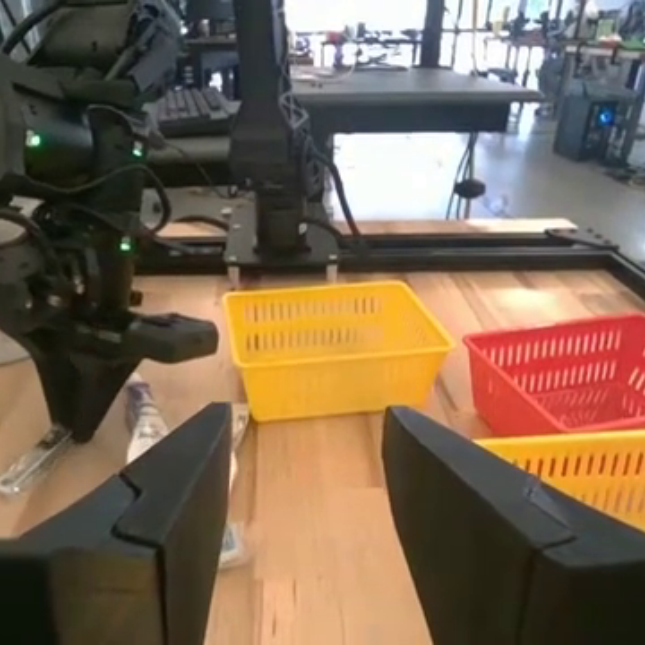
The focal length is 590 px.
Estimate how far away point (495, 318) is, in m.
0.55
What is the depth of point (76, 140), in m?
0.31
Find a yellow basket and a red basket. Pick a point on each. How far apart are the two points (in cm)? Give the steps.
Yellow basket: at (323, 375), depth ≈ 39.4 cm
Red basket: at (593, 375), depth ≈ 43.0 cm
Gap in the image plane ≈ 20.5 cm
Depth gap = 43.0 - 39.4 = 3.6 cm
Distance = sqrt(gap in the image plane^2 + depth gap^2) = sqrt(20.5^2 + 3.6^2) = 20.8 cm
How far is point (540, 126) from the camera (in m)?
5.08
